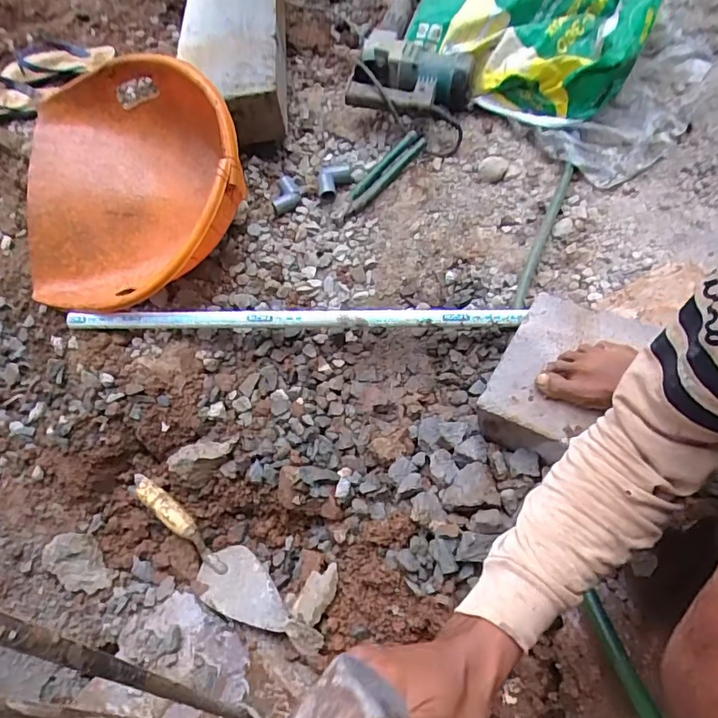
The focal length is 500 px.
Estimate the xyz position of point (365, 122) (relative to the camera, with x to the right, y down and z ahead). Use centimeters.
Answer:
(1.3, -49.4, 105.0)

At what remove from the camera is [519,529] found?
1.255 ft

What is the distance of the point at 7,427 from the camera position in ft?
2.755

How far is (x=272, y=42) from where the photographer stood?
1.050 meters

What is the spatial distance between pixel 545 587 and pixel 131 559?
0.643 m

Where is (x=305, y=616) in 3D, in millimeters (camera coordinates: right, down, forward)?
(-69, 331, 645)

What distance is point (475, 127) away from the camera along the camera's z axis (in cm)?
103.1

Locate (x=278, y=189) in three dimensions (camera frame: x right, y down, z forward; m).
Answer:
(-0.157, -0.330, 0.974)

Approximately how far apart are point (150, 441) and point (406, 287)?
1.599 ft

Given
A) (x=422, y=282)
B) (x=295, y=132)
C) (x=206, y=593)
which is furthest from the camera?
(x=295, y=132)

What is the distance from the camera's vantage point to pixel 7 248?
102.0 centimetres

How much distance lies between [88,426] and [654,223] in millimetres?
973

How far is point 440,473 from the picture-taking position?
0.676 metres

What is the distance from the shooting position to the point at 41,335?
0.867m

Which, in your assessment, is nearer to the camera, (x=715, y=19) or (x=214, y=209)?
(x=214, y=209)

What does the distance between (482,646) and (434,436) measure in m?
0.400

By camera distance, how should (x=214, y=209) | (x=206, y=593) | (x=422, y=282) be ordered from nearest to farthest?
(x=206, y=593) → (x=214, y=209) → (x=422, y=282)

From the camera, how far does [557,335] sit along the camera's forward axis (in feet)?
2.166

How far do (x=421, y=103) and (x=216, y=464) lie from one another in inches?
31.62

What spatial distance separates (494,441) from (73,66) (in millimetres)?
1339

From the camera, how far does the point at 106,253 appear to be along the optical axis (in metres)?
0.880

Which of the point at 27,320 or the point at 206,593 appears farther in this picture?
the point at 27,320

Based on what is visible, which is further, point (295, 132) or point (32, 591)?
point (295, 132)
